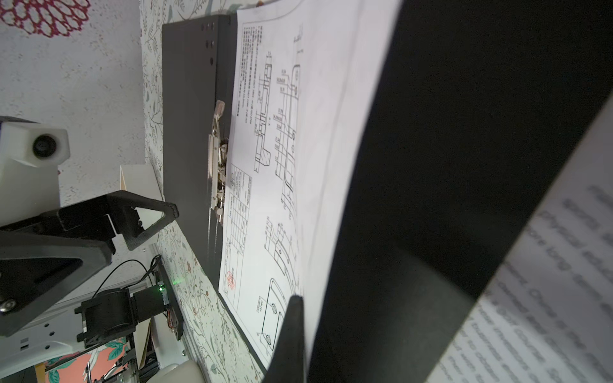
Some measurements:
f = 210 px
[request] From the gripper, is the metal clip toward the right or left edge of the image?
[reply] left
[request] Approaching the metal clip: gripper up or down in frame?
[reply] up
